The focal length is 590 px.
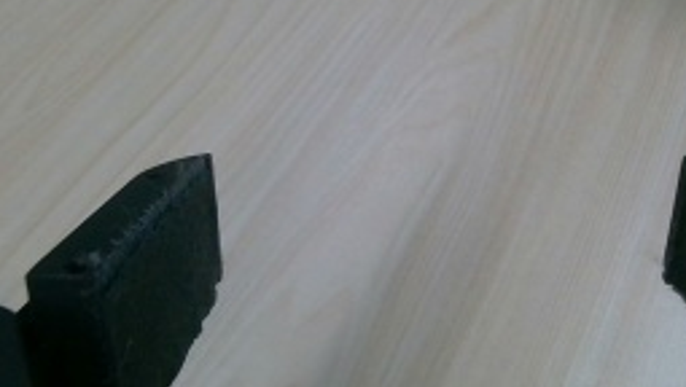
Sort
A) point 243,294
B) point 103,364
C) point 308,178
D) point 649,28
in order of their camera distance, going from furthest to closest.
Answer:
point 649,28 > point 308,178 > point 243,294 > point 103,364

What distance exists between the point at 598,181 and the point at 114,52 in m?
0.25

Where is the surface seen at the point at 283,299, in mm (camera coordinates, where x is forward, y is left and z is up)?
(243, 23, -43)

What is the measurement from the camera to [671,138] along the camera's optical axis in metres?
0.26

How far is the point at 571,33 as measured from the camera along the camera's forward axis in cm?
29.1

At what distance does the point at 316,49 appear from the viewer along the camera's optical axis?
298 millimetres

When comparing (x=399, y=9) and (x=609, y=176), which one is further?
(x=399, y=9)

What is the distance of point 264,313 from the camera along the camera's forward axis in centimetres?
24.1

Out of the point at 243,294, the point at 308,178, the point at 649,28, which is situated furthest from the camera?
the point at 649,28

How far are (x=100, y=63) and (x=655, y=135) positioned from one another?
0.906ft

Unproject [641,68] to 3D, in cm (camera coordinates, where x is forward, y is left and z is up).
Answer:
(27.9, -15.1, 6.3)

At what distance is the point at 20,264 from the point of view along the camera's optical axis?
0.26 meters

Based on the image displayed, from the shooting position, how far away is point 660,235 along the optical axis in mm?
241

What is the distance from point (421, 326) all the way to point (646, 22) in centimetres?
20.1

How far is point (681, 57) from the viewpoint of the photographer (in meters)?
0.28

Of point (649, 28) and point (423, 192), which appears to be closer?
point (423, 192)

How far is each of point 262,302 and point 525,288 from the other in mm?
107

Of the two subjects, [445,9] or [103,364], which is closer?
[103,364]

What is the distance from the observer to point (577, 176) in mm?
256

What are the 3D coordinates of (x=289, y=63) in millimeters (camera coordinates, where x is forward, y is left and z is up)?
(295, 27, 66)

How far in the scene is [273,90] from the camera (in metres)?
0.29

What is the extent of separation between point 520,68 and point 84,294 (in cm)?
25.9

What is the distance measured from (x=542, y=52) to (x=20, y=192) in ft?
0.84
